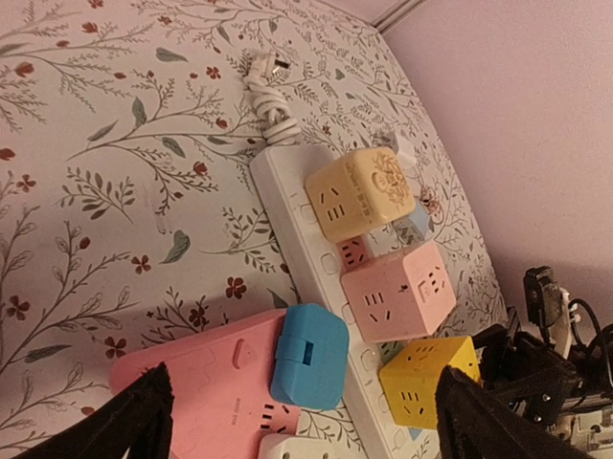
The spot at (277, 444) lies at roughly 0.150 m from the camera.
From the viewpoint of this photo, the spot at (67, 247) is 0.158 m away.
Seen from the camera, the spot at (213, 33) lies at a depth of 0.298 m.
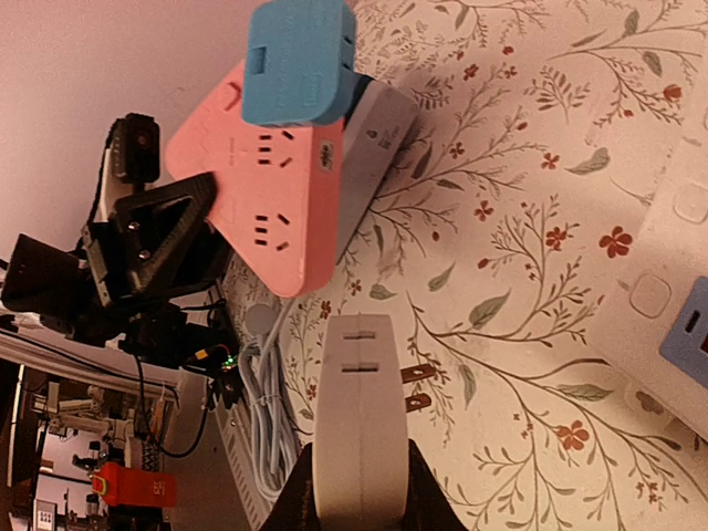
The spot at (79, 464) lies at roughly 2.452 m from the camera.
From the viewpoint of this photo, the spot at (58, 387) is 0.687 m away.
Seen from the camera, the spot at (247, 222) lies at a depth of 0.195 m.
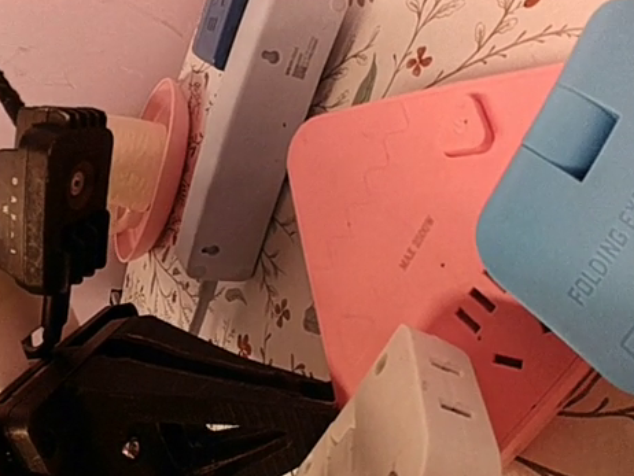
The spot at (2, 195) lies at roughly 0.111 m from the camera.
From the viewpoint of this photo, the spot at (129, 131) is 0.445 m away.
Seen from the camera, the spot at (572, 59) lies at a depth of 0.077 m.
